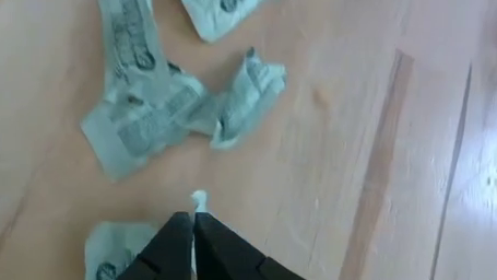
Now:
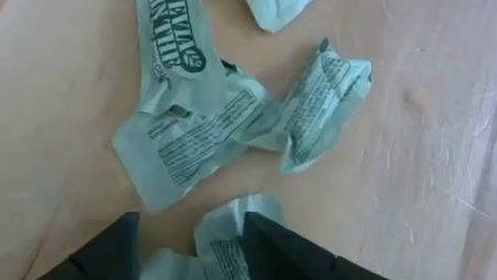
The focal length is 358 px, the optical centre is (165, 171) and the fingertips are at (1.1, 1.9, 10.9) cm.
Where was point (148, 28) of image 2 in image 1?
[111, 37]
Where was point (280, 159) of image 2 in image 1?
[211, 137]
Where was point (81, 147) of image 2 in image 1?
[53, 130]
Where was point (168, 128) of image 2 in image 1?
[126, 114]
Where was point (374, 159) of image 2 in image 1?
[288, 145]
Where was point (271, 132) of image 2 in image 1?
[207, 120]
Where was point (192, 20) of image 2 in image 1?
[146, 31]
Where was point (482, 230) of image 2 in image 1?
[370, 198]
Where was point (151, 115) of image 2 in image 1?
[112, 104]
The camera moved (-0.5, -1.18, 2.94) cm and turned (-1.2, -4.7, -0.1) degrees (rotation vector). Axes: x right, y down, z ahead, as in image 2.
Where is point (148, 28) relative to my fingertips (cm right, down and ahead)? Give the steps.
Match in image 1: (111, 37)
Lens distortion: small
With the camera's turn undone = (111, 37) rotated by (1.2, 4.7, 0.1) degrees = (141, 30)
Parallax in x = 141 - 148 = -7 px, too small to triangulate
Depth ≈ 11.3 cm
Right of the camera = (x - centre x) × depth / focal length = (148 - 165) × 11.3 / 358 = -0.5 cm
Down from the camera = (y - centre y) × depth / focal length = (28 - 171) × 11.3 / 358 = -4.5 cm
Offset = (right, down, depth) - fingertips = (-0.5, -4.5, 11.3) - (1.1, 1.9, 10.9) = (-1.6, -6.4, 0.4) cm
Would the fingertips close on that exact spot? no
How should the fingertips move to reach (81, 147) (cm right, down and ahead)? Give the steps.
Match in image 1: (53, 130)
Lens distortion: small
With the camera's turn undone = (53, 130) rotated by (1.2, 4.7, 0.1) degrees = (84, 123)
Parallax in y = 123 - 147 = -24 px
Pixels from centre = 123 - 171 = -48 px
Depth = (focal length × move down - pixels from centre × move ahead) / parallax = (358 × (-1.18) - (-48) × 2.94) / (-24) = (-422.44 - (-141.12)) / (-24) = -281.32 / (-24) = 11.7 cm
Right of the camera = (x - centre x) × depth / focal length = (81 - 165) × 11.7 / 358 = -2.7 cm
Down from the camera = (y - centre y) × depth / focal length = (147 - 171) × 11.7 / 358 = -0.8 cm
Offset = (right, down, depth) - fingertips = (-2.7, -0.8, 11.7) - (1.1, 1.9, 10.9) = (-3.8, -2.7, 0.8) cm
Would the fingertips close on that exact spot? no
